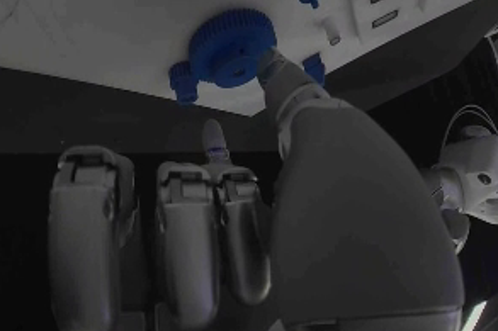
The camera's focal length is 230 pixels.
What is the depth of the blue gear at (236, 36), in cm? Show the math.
True span ≈ 4.9 cm
Endpoints: (207, 80), (254, 10)
Span in the image = √((254 - 207)² + (80 - 10)²) = 84 px
Depth = focal length · true span / span in the image = 230 · 4.9 / 84 = 13.4 cm
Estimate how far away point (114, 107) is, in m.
0.17
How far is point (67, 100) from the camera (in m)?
0.13
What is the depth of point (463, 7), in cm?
20.0
